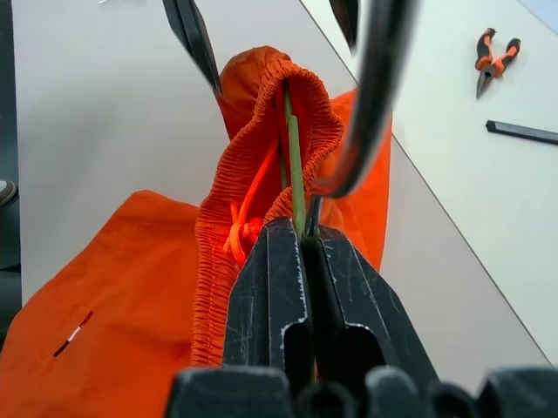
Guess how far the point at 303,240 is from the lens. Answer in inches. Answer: 3.3
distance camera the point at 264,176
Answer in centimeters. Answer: 13.9
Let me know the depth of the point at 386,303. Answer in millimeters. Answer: 64
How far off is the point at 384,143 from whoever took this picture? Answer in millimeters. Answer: 364
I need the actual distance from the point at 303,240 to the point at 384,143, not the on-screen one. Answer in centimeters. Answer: 30.9
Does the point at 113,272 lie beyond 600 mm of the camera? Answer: no
